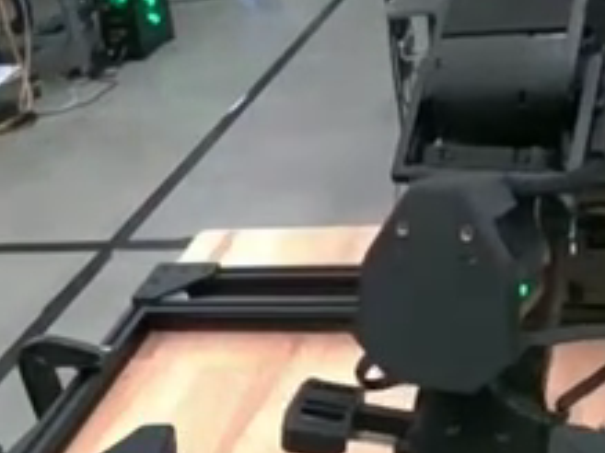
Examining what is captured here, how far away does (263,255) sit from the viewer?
32.35 inches

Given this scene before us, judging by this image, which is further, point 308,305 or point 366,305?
point 308,305

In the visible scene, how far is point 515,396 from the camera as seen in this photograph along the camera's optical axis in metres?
0.377

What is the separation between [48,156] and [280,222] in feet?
4.667

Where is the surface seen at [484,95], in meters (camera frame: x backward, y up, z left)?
(-0.363, 0.052, -0.072)

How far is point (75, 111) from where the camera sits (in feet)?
14.171

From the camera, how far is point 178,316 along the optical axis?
2.417ft

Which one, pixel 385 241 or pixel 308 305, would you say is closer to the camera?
pixel 385 241

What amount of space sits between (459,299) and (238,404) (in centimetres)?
35.4

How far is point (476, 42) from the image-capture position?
37.0cm

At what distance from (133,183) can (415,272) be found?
10.295ft

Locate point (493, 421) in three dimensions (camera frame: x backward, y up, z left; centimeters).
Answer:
(-37.4, -8.2, -8.0)

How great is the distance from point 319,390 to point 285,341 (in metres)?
0.266

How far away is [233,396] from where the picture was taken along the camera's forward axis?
64.2 cm

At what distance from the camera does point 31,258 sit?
296.0 centimetres

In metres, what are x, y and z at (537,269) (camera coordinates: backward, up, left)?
(-0.321, -0.016, -0.084)

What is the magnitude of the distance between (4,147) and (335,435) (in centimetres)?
390.1

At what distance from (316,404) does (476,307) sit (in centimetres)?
13.8

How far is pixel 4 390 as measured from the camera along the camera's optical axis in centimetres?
227.0

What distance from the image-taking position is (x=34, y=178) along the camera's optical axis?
142.46 inches
